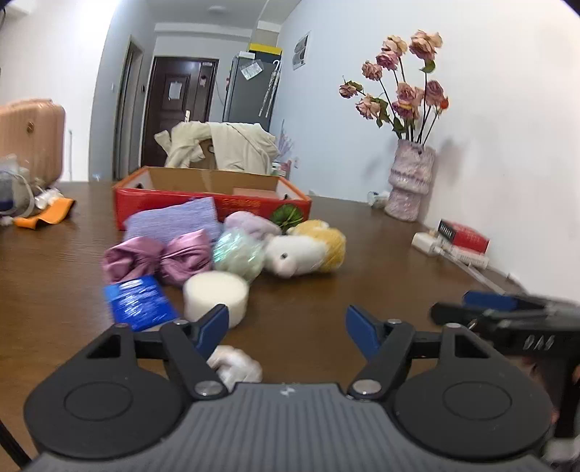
**Question:** Need depth of the surface at (412, 200) from the camera.
A: 30 inches
B: 14 inches
**Answer:** A

**Question:** Please compute the straight-line distance between the surface at (189, 20) and the surface at (287, 247).
A: 190 inches
B: 383 inches
**Answer:** A

**Question:** which one is more distant the surface at (189, 362) or the surface at (168, 101)
A: the surface at (189, 362)
B: the surface at (168, 101)
**Answer:** B

**Question:** From the camera, how far is the surface at (287, 247)?
A: 22 inches
B: 13 inches
**Answer:** B

**Question:** camera distance: the surface at (468, 344) less than the surface at (145, 98)?
A: Yes
B: No
**Answer:** A

**Question:** From the camera, how far is the surface at (189, 20)?
A: 255 inches
B: 120 inches
C: 543 inches
**Answer:** B

